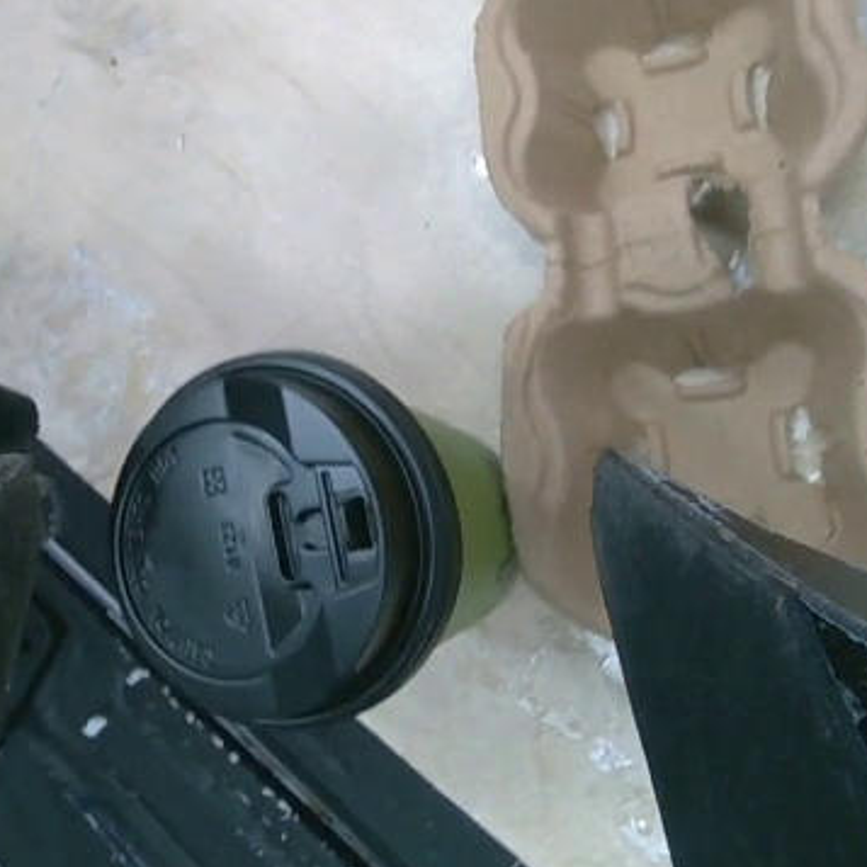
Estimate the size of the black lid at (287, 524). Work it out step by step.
Real size: about 8.3 cm
Edge pixels: (287, 353), (287, 720)
Size in pixels = 720 - 353 = 367 px
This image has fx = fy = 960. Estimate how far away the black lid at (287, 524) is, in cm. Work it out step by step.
Distance from the camera = focal length * real size / size in pixels = 960 * 8.3 / 367 = 21.7 cm
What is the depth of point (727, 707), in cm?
9.9
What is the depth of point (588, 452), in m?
0.292
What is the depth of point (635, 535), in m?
0.128
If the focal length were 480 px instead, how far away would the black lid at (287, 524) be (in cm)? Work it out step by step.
Distance from the camera = focal length * real size / size in pixels = 480 * 8.3 / 367 = 10.9 cm
